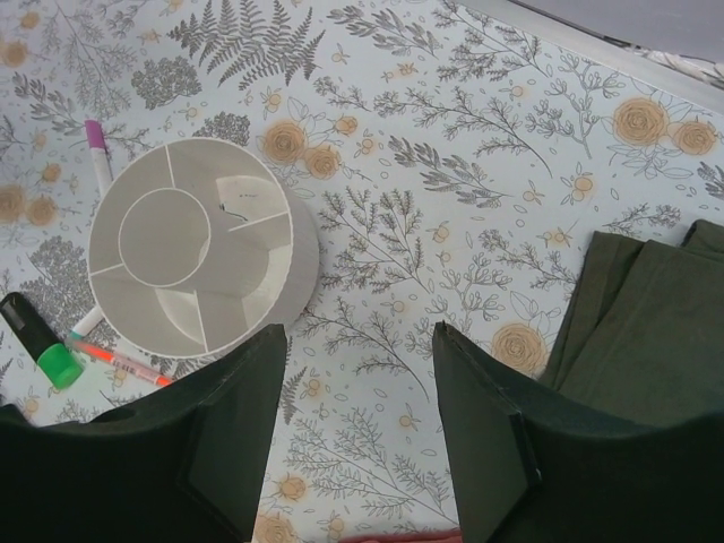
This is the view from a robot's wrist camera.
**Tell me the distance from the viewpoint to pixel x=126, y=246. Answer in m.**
0.274 metres

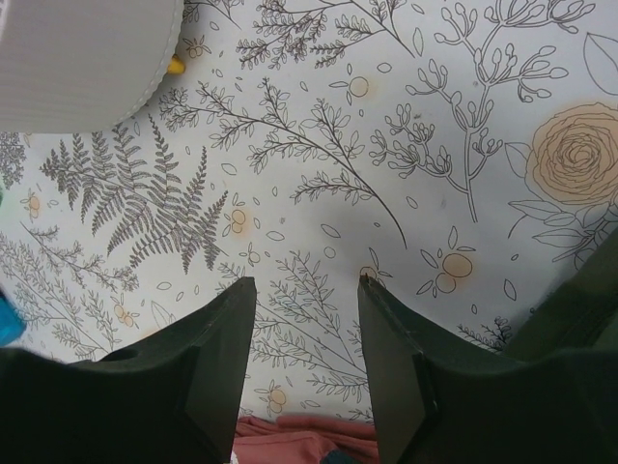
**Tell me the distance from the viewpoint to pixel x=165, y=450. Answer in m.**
0.066 metres

